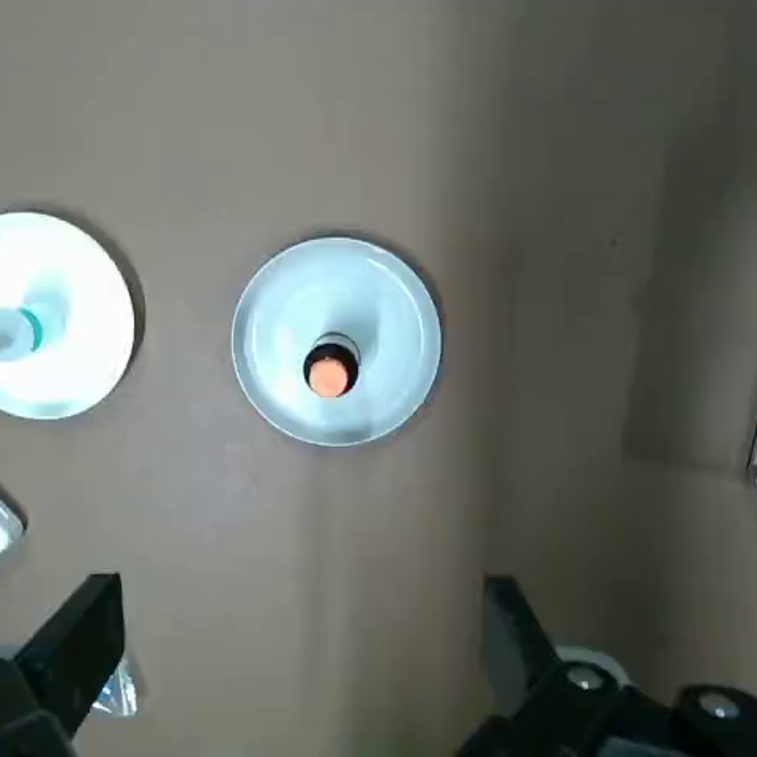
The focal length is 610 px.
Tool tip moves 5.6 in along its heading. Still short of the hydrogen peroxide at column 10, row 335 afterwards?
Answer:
Yes.
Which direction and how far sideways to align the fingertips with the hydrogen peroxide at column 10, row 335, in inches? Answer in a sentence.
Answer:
In the left-right direction, the hydrogen peroxide at column 10, row 335 is displaced from the claw by 10.6 in to the left.
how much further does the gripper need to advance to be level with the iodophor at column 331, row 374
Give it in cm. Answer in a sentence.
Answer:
Projected onto the approach axis, the distance from the fingertips to the iodophor at column 331, row 374 comes to 30.9 cm.
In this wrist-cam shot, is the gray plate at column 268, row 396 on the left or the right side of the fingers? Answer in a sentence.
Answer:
Compared with the jaws, the gray plate at column 268, row 396 is off to the left.
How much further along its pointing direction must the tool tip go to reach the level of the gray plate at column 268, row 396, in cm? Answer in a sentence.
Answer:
The gripper's remaining advance to be level with the gray plate at column 268, row 396 is 40.5 cm.
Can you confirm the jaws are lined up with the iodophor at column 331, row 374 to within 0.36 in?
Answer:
No.
